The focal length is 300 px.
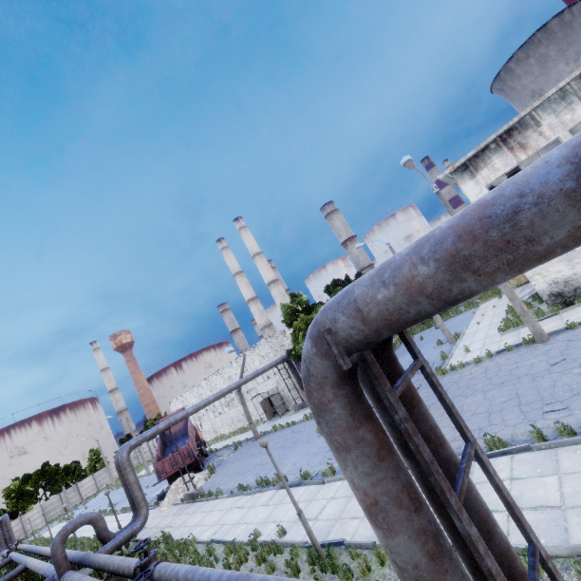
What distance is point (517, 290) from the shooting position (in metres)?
27.8

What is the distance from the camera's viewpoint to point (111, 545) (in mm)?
15908

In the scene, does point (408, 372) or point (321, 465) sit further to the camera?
point (321, 465)

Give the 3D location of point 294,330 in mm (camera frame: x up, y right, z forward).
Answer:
(-3786, 424, 28507)

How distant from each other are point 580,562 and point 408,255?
256 inches

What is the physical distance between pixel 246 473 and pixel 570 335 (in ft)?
61.9

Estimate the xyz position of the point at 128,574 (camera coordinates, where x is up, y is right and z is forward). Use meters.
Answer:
(-10.48, -5.96, 11.28)

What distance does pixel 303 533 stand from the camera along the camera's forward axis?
32.2ft

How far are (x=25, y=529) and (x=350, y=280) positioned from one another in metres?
72.0

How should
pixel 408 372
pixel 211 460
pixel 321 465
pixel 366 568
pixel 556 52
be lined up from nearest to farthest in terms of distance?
pixel 408 372 → pixel 366 568 → pixel 321 465 → pixel 211 460 → pixel 556 52

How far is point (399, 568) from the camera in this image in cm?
274

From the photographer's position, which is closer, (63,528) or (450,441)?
(450,441)

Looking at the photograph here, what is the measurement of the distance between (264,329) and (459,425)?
56.8 m

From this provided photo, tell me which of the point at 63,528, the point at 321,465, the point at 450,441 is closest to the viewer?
the point at 450,441

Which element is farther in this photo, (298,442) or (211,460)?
(211,460)

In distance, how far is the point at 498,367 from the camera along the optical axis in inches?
544

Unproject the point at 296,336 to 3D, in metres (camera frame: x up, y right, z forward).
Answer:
(-4.15, 0.58, 27.40)

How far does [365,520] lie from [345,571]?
5.69 feet

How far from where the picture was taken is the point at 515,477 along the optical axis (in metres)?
7.24

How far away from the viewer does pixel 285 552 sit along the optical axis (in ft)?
30.6

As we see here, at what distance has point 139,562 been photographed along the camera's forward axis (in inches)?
414

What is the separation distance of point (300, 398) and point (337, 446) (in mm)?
30579

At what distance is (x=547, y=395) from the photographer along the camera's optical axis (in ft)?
31.9
